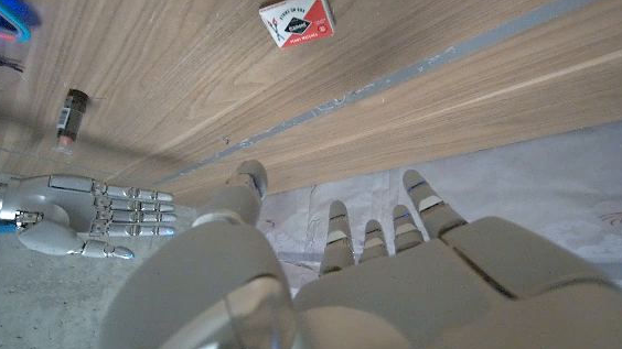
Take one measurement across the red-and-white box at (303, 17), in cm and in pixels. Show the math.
Real size ~ 5.6 cm
Edges: (267, 27), (330, 11)
Size in pixels = sqrt((330 - 267)**2 + (27 - 11)**2) = 65 px
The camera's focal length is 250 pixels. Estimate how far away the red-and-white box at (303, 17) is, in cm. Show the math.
Depth = focal length * real size / size in pixels = 250 * 5.6 / 65 = 21.5 cm
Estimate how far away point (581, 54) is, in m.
0.26
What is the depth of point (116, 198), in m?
0.43
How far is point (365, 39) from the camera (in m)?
0.24
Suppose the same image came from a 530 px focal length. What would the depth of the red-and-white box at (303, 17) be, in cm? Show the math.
Depth = focal length * real size / size in pixels = 530 * 5.6 / 65 = 45.7 cm
